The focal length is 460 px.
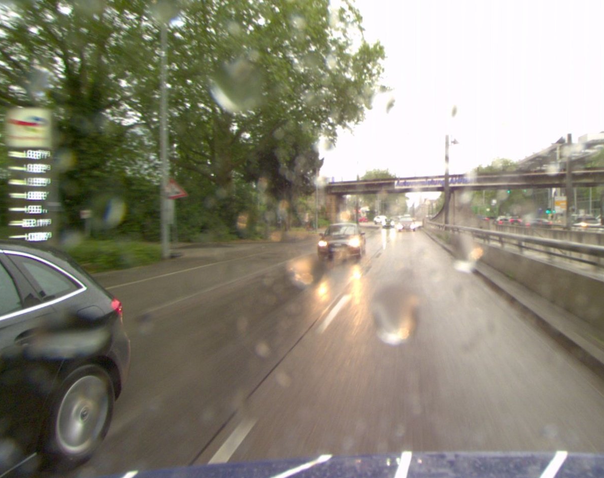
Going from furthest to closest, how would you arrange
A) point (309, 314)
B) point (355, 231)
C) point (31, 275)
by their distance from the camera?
point (355, 231) → point (309, 314) → point (31, 275)

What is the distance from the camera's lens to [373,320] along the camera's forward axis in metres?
7.58

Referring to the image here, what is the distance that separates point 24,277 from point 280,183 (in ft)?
136

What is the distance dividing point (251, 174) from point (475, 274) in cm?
3316

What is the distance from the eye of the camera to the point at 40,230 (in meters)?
13.5

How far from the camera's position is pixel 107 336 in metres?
3.76

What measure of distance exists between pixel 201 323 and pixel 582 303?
6002 millimetres

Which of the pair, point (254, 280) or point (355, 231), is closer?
point (254, 280)

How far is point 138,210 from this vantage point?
28.1 metres

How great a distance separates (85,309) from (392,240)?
2942cm

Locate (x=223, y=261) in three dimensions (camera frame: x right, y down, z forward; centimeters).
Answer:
(-254, 80, 1757)

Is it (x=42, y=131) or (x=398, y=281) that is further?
(x=42, y=131)

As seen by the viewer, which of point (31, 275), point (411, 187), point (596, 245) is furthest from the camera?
point (411, 187)

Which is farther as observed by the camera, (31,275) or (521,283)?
(521,283)

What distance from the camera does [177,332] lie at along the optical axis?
25.6 ft

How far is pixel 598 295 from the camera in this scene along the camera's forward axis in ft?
15.7

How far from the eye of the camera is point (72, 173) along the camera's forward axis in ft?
90.5

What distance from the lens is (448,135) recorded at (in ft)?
90.4

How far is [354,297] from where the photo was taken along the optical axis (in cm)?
983

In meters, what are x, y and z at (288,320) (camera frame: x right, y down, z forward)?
(-0.13, 1.37, 8.03)

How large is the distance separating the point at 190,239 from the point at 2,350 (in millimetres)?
25600

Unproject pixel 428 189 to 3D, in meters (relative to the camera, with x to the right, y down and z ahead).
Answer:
(18.61, -7.09, 63.77)

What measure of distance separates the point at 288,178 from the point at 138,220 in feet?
66.7
